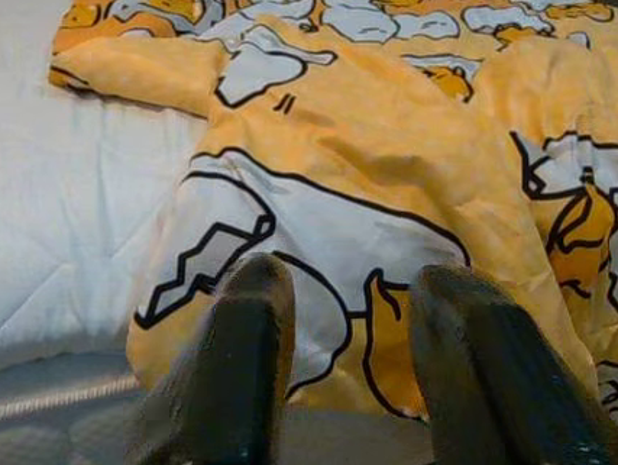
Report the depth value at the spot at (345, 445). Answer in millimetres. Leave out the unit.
557
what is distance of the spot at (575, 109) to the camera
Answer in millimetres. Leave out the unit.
577
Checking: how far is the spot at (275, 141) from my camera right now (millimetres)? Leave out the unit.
483
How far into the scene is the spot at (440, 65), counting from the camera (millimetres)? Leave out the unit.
680
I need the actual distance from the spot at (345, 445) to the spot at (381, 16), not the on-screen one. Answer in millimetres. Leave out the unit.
588
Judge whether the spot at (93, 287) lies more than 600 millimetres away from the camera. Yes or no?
no
